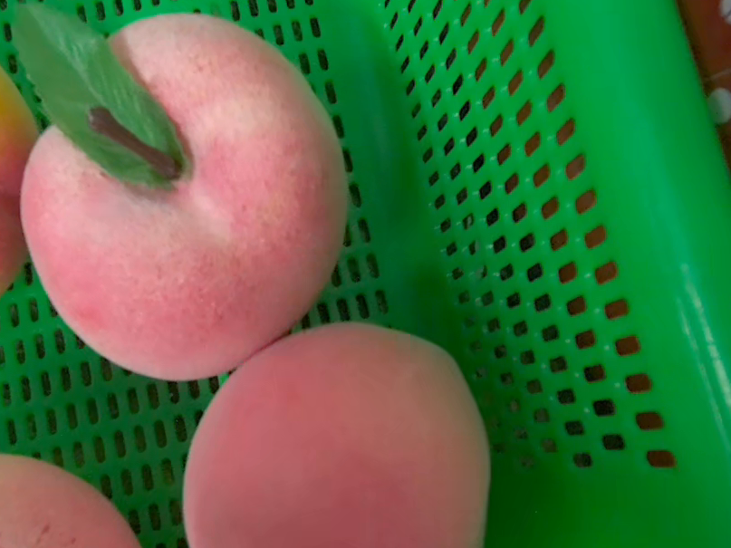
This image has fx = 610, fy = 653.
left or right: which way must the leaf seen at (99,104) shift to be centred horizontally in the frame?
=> right
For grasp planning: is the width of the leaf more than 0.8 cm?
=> yes
